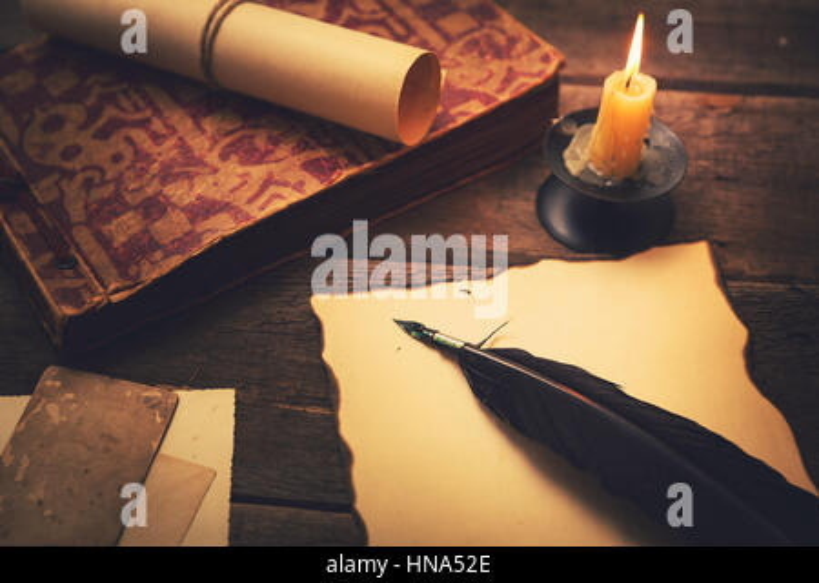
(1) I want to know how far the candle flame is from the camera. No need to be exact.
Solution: Around 17 inches.
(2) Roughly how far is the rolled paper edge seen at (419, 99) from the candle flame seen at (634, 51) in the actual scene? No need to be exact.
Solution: Straight line: 4 inches.
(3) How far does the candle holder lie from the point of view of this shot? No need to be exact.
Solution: That's 18 inches.
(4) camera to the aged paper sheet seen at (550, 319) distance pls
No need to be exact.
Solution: Its depth is about 18 inches.
